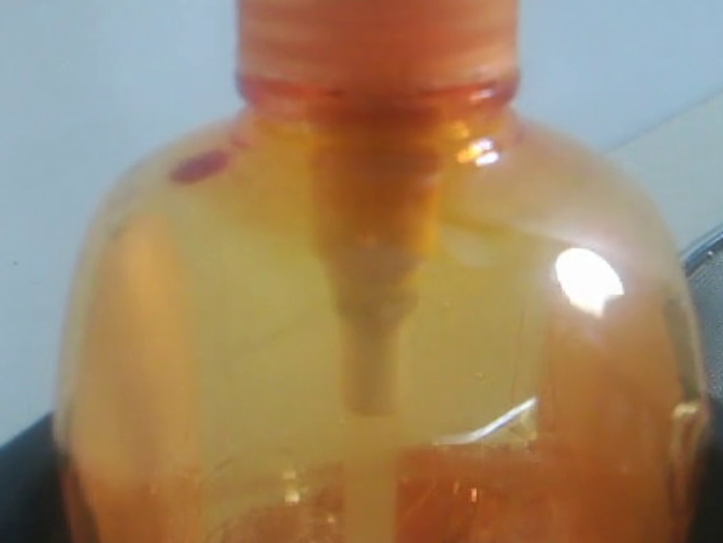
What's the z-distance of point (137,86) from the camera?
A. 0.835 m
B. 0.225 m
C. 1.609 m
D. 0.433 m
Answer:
D. 0.433 m
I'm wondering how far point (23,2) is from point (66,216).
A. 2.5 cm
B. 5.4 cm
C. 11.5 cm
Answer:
C. 11.5 cm
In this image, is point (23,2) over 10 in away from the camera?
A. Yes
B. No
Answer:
A. Yes
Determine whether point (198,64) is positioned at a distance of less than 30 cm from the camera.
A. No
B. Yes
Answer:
A. No
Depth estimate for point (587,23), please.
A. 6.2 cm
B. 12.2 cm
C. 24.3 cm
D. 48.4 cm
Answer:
D. 48.4 cm
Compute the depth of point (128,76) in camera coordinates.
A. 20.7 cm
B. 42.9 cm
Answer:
B. 42.9 cm
